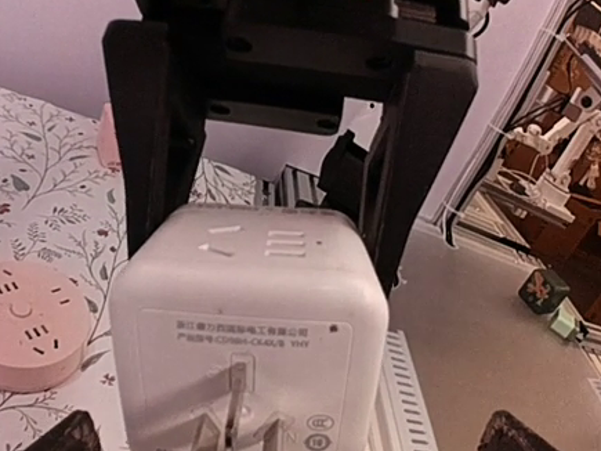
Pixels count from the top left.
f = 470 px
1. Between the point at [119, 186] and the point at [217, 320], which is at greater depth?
The point at [119, 186]
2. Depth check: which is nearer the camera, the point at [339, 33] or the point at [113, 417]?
The point at [339, 33]
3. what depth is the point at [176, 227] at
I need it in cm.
11.0 centimetres
